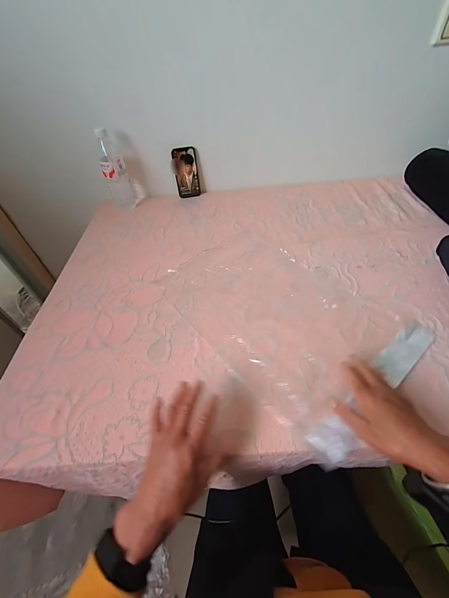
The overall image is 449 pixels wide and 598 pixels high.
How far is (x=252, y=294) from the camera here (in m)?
0.569

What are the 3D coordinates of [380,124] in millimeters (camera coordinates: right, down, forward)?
(483, -542, 832)

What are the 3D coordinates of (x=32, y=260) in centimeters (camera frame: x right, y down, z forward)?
(-74.5, -15.0, 104.3)

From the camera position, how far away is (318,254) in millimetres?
648

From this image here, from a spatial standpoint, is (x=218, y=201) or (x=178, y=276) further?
(x=218, y=201)

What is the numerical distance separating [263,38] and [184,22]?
245mm

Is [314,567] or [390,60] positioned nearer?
[314,567]

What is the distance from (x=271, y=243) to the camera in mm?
683

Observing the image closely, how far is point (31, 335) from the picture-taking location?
0.541 m

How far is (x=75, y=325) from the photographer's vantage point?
55.2 centimetres

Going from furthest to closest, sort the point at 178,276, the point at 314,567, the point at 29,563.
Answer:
1. the point at 29,563
2. the point at 178,276
3. the point at 314,567

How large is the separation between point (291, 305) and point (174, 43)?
35.99 inches

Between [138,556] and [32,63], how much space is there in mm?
1040

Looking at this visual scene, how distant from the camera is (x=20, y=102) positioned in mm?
697

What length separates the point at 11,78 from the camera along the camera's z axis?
667 mm

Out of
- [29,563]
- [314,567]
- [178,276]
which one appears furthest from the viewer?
[29,563]

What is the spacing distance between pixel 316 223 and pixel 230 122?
0.527m

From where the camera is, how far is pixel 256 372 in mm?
454

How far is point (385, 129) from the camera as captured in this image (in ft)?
2.730

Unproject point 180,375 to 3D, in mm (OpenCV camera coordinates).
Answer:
(-75, 131, 460)

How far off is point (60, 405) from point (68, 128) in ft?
2.531

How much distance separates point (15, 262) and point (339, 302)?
4.240ft

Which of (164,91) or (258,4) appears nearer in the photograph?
(258,4)
